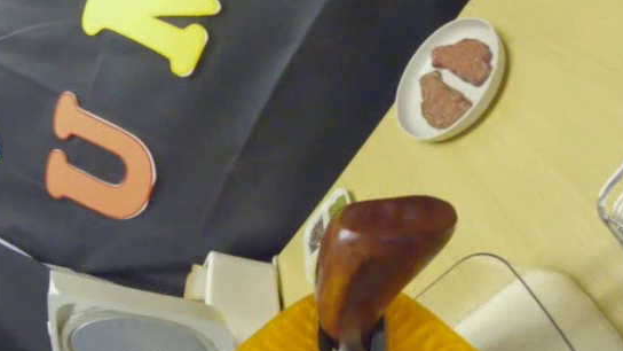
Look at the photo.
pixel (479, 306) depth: 31 centimeters
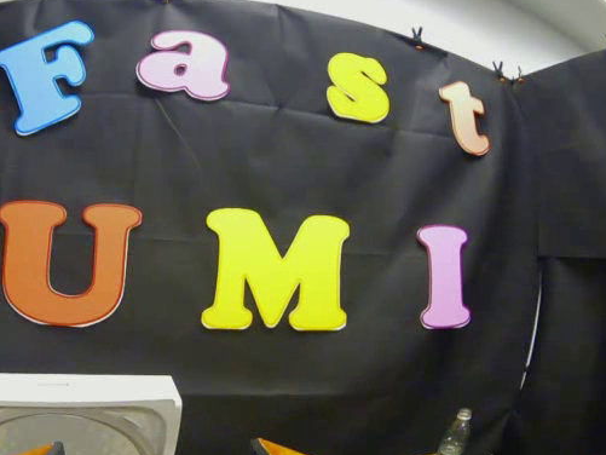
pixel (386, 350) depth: 88 centimeters
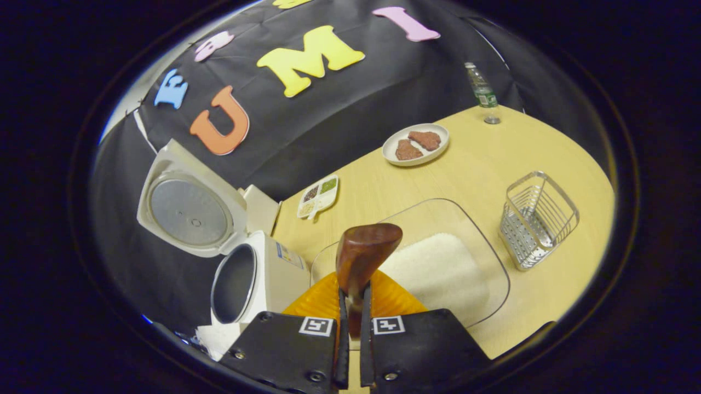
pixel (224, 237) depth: 31 centimeters
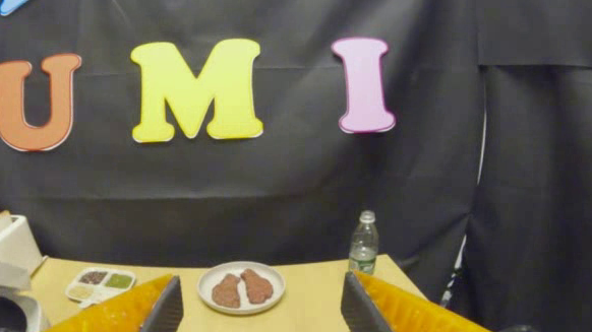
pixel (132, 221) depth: 83 centimeters
